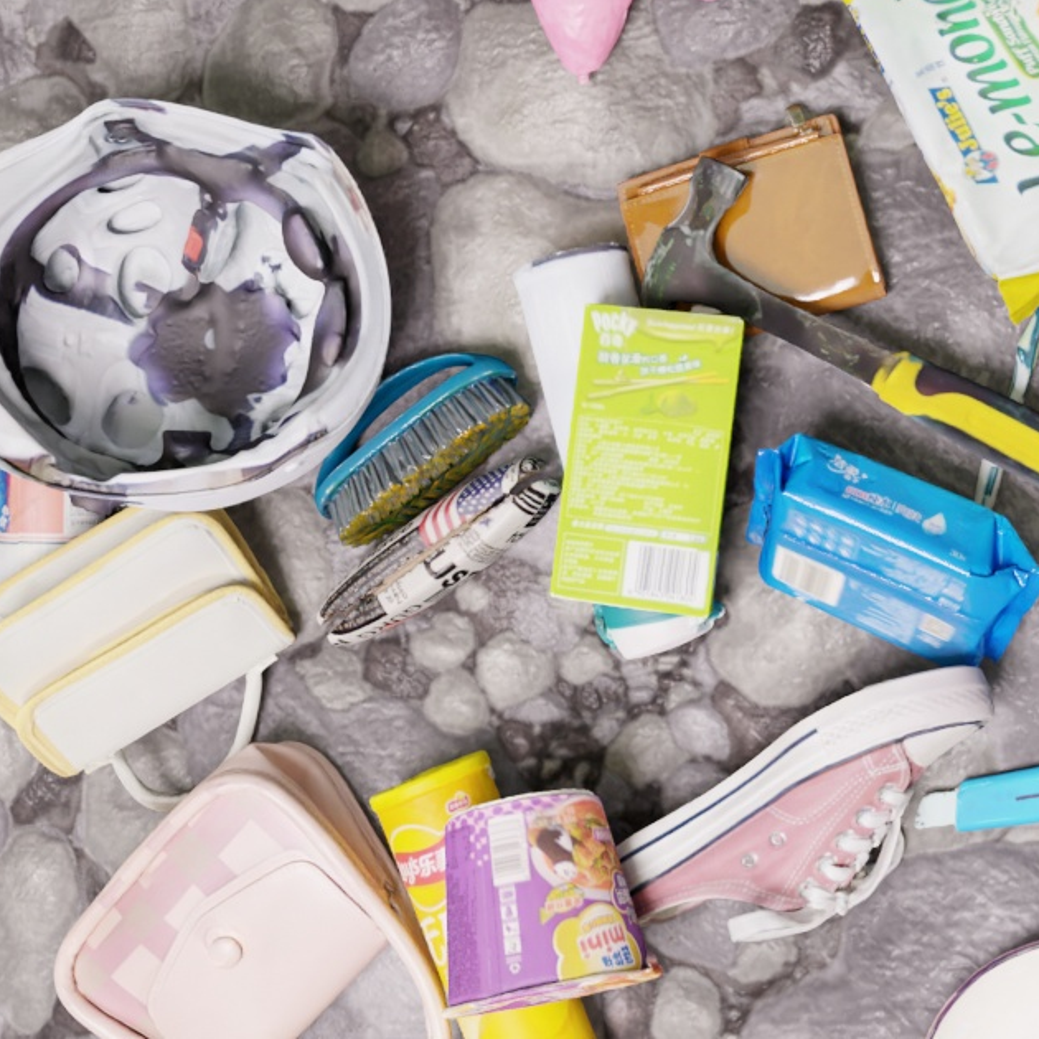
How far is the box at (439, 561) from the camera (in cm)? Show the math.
Edges: (325, 629), (554, 472)
Real size across the line of sight ≈ 15.9 cm
Size in the image = √((554 − 325)² + (629 − 472)²) = 278 px
Focal length ≈ 1510 px
Depth = focal length × real size ÷ size in the image = 1510 × 15.9 ÷ 278 = 86.4 cm
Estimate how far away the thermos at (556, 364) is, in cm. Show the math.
Edges: (561, 250), (668, 652)
Real size across the line of sight ≈ 23.1 cm
Size in the image = √((668 − 561)² + (652 − 250)²) = 416 px
Depth = focal length × real size ÷ size in the image = 1510 × 23.1 ÷ 416 = 83.8 cm
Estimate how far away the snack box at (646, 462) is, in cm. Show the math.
Edges: (664, 309), (628, 608)
Real size across the line of sight ≈ 15.7 cm
Size in the image = √((664 − 628)² + (608 − 309)²) = 301 px
Depth = focal length × real size ÷ size in the image = 1510 × 15.7 ÷ 301 = 78.8 cm
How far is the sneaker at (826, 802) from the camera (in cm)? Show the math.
Edges: (643, 919), (989, 683)
Real size across the line of sight ≈ 21.8 cm
Size in the image = √((989 − 643)² + (919 − 683)²) = 419 px
Depth = focal length × real size ÷ size in the image = 1510 × 21.8 ÷ 419 = 78.6 cm
